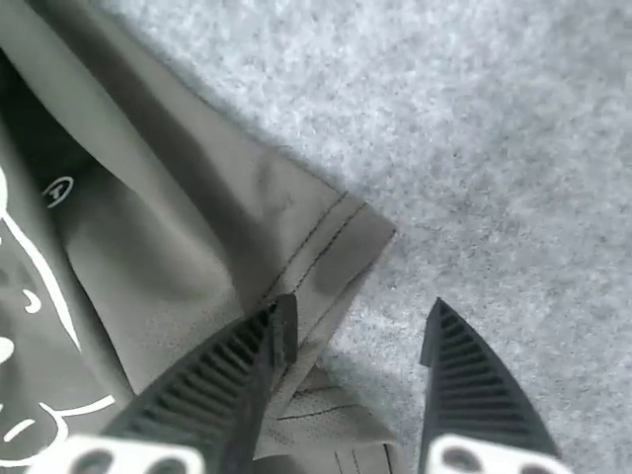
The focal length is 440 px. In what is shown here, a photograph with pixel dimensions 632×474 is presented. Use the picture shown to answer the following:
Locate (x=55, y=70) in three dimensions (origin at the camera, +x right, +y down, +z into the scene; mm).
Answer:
(-67, -41, 110)

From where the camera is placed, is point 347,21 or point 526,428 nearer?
point 526,428

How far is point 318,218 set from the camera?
12.8cm

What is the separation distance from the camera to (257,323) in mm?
114

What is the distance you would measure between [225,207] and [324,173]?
0.099 ft

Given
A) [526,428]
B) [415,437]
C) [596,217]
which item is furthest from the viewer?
[415,437]

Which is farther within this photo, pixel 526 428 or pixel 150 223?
pixel 150 223

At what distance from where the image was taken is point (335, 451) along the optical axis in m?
0.146

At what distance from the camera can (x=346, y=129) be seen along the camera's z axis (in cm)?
12.7

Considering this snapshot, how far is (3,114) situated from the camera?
11.6 centimetres

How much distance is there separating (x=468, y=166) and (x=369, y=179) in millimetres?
29

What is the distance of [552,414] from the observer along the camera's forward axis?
0.515ft

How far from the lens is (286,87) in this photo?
12.4 centimetres

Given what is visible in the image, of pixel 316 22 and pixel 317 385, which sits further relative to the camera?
pixel 317 385

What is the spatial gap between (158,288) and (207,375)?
0.123ft

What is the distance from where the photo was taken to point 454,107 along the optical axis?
0.126 metres

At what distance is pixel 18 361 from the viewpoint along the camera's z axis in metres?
0.137

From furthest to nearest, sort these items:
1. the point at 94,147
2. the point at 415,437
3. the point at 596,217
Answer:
the point at 415,437, the point at 596,217, the point at 94,147

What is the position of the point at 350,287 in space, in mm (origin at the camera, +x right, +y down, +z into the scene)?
(7, 15, 136)

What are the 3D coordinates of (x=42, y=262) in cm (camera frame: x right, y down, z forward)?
(-7.5, 0.7, 11.9)

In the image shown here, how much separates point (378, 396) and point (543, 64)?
0.378ft

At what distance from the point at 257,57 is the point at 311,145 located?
2.8 centimetres

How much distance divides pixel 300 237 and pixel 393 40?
0.195 feet
